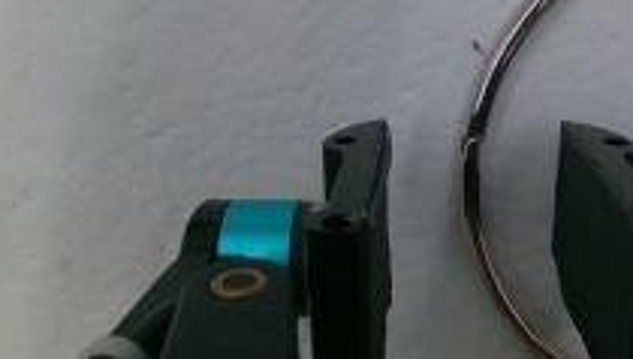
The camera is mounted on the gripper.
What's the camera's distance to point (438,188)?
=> 11.2 cm
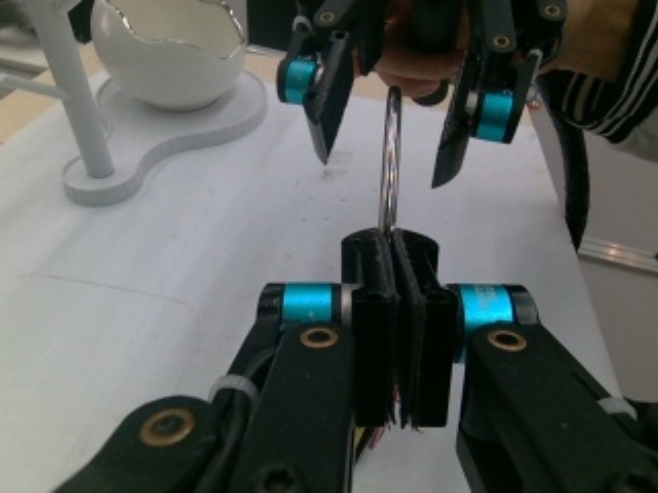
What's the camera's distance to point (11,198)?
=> 35.2 cm
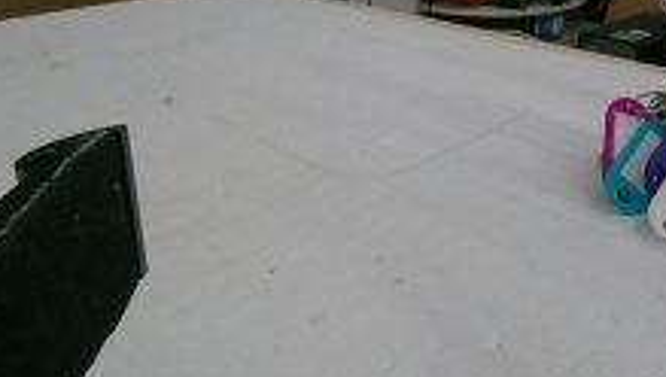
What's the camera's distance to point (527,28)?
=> 298.2 cm
